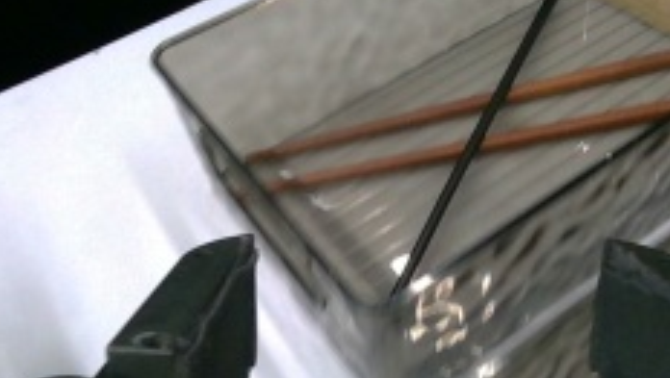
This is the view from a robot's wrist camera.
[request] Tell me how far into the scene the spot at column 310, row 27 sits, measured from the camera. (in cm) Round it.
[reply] 29 centimetres
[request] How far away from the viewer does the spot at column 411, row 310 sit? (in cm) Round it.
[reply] 17 centimetres
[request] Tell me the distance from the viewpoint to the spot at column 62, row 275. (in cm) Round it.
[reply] 29 centimetres
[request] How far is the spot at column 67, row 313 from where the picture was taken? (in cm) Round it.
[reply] 27 centimetres
